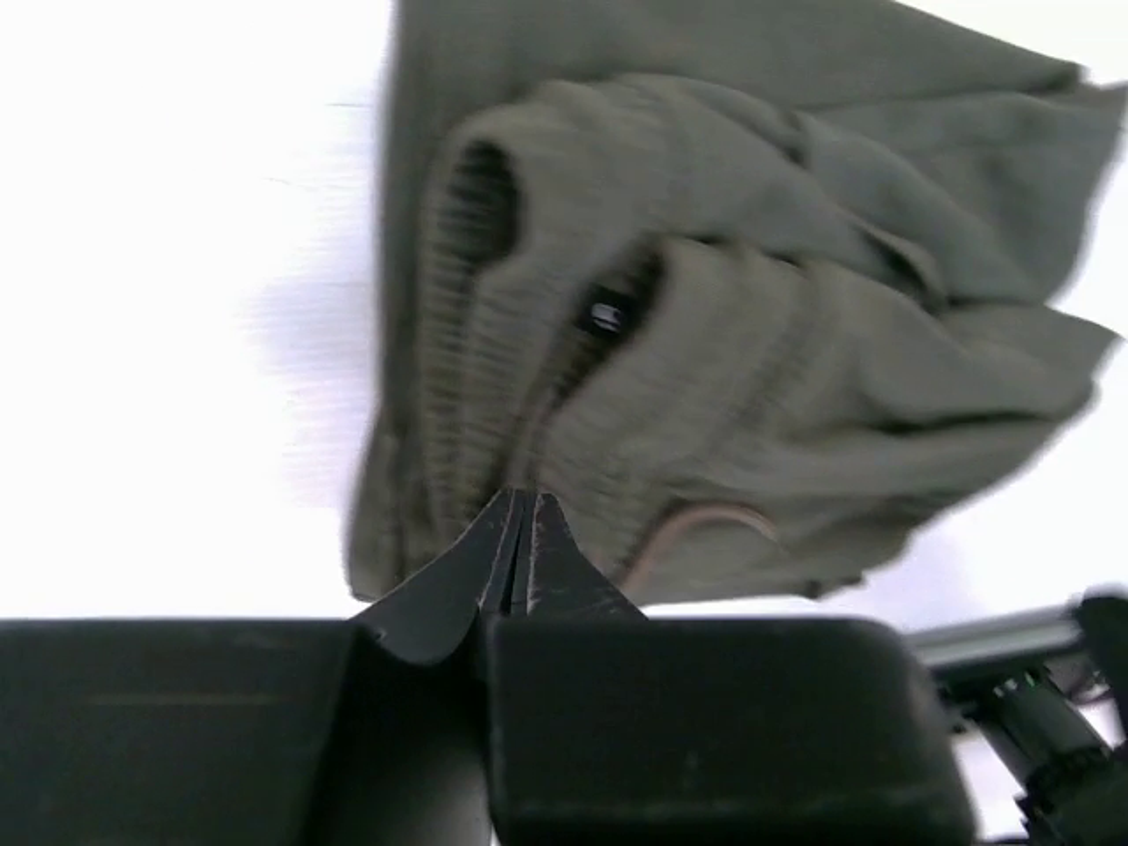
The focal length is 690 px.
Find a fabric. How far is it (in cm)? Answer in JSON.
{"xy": [727, 256], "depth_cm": 18.6}
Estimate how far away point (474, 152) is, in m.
0.166
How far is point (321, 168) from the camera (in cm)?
19.4
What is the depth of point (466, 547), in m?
0.108
